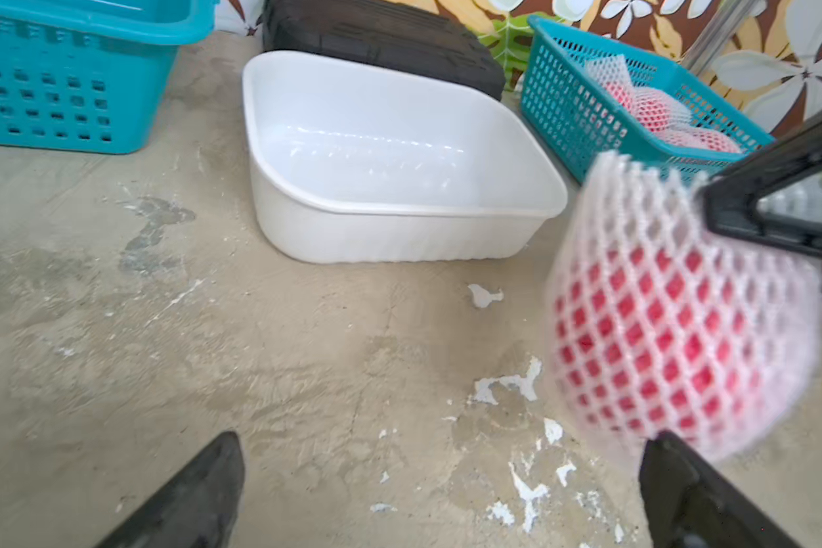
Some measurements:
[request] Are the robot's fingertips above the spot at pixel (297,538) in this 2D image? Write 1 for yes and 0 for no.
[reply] 1
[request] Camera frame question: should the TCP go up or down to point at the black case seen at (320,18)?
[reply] up
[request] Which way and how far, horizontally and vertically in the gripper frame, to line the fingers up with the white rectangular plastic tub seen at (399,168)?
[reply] 1.7 inches left / 2.4 inches down
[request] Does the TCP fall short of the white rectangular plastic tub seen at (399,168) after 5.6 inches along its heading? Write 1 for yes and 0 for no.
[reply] 1
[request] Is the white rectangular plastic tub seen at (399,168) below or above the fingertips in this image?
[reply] above
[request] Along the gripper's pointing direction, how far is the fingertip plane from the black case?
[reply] about 14.3 inches
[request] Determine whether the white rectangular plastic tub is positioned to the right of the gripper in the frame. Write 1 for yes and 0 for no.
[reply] 0
